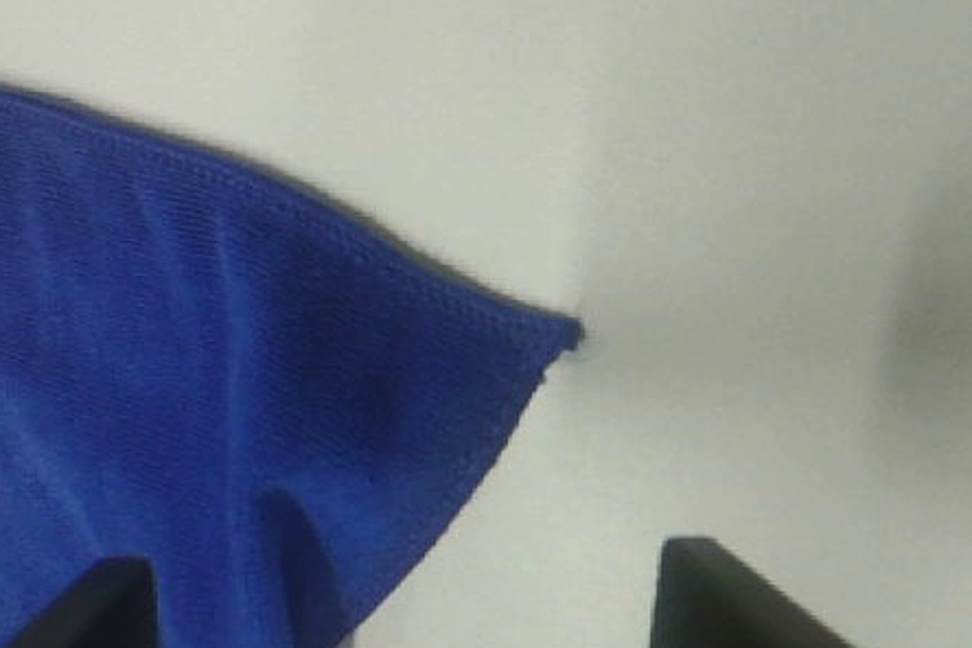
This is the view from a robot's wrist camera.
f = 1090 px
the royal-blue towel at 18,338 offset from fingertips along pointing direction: 117 mm
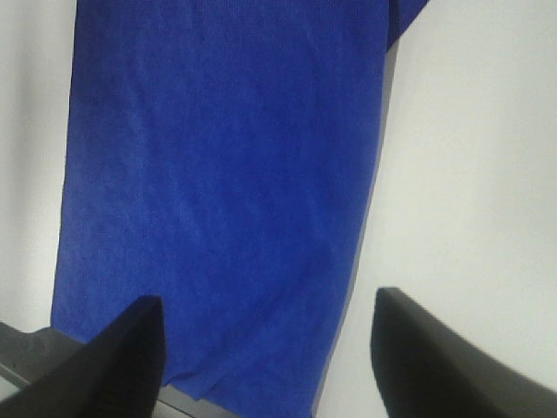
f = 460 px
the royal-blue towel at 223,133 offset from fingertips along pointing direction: 272 mm
